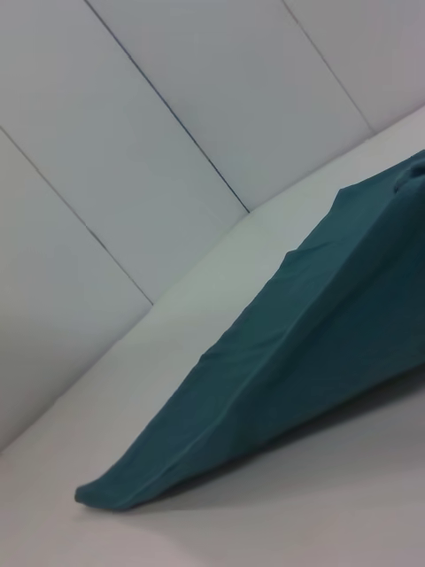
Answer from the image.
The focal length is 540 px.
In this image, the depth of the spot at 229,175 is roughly 133.9 centimeters.
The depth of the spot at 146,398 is 59.3 centimeters.
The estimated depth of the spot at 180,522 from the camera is 33.3 centimeters.
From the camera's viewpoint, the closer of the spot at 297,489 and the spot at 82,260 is the spot at 297,489.
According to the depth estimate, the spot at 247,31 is 109.7 centimeters from the camera.
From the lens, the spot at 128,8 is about 121.7 centimeters away.
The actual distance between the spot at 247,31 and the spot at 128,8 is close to 30.5 centimeters.
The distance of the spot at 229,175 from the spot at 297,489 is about 112.8 centimeters.
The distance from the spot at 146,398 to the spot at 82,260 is 54.8 centimeters.
